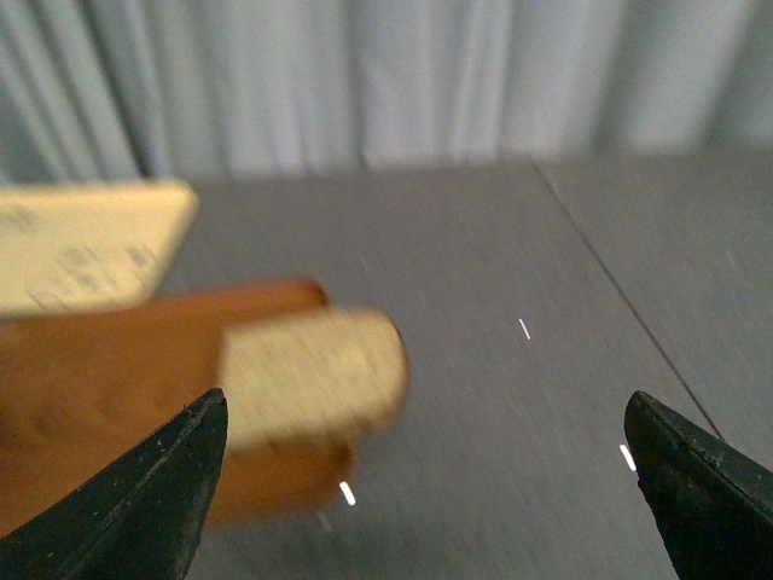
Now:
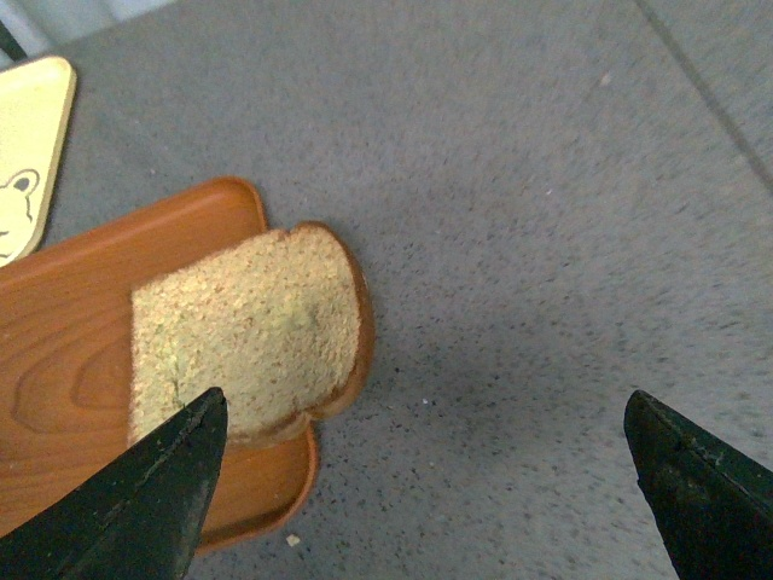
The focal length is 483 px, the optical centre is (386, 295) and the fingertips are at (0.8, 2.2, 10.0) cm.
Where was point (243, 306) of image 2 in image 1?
[318, 352]
